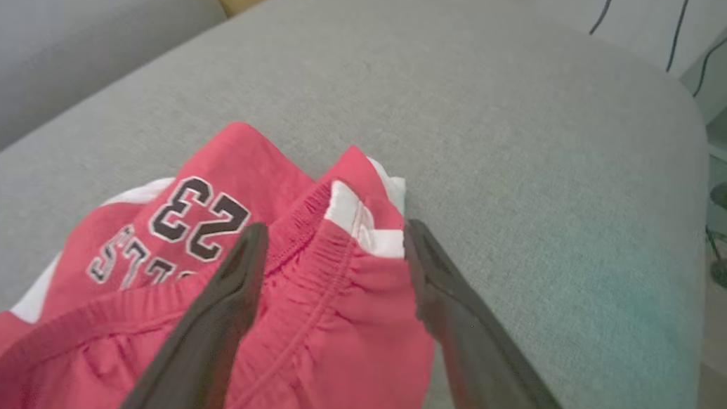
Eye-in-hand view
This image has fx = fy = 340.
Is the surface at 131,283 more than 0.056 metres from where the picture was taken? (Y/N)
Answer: Y.
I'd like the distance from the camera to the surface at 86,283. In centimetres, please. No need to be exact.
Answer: 13 centimetres.
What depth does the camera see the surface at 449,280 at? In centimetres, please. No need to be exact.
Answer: 8 centimetres.
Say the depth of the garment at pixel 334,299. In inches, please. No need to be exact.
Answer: 5 inches.
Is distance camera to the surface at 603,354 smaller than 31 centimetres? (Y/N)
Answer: Y.
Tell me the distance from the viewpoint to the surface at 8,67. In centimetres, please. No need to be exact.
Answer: 34 centimetres.
